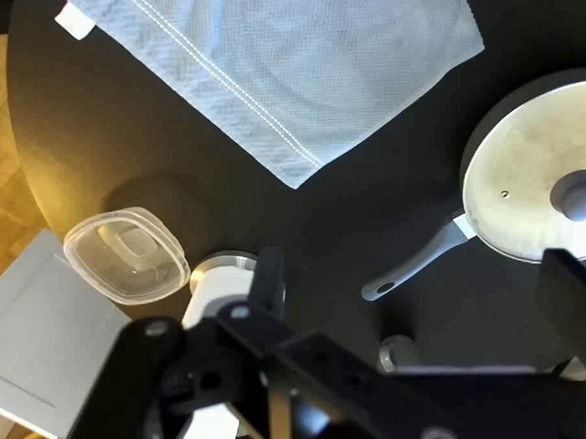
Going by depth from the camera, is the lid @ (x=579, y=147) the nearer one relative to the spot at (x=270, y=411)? no
